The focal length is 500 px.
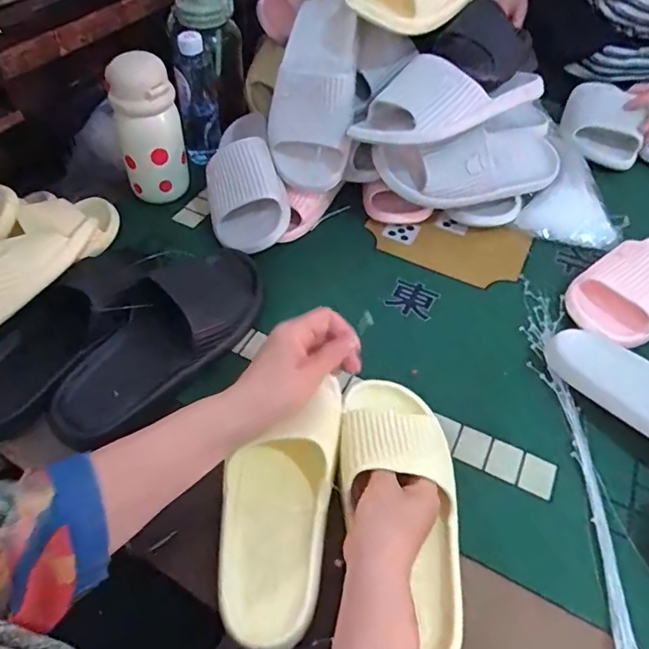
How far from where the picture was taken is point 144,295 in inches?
20.79

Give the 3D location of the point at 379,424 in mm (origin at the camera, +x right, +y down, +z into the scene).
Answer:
(49, 91, 463)

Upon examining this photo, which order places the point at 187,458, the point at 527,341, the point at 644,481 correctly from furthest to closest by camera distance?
1. the point at 527,341
2. the point at 644,481
3. the point at 187,458

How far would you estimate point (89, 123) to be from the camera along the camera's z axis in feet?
2.42

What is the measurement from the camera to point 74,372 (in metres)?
0.50

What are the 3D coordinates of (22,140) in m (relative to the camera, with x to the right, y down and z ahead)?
(-0.396, -0.240, 0.631)

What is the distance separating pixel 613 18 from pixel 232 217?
84.4cm

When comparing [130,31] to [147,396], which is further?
[130,31]

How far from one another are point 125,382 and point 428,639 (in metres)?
0.35

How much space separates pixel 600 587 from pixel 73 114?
0.83 m

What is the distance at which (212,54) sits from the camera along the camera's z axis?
0.74m

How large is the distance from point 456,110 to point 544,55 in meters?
0.68

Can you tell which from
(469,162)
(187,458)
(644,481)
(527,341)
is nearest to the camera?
(187,458)

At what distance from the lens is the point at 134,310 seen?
0.52 m

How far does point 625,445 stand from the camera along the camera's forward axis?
515 mm

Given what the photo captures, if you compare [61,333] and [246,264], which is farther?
[246,264]

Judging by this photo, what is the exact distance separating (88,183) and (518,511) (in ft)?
2.38

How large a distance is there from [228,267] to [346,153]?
0.713 ft

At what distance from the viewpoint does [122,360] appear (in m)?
0.51

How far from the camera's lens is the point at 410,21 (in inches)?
25.37

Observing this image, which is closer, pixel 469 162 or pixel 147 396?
pixel 147 396

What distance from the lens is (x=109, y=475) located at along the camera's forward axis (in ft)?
1.17

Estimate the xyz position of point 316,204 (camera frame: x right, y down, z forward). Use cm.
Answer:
(-1.4, -16.5, 69.7)
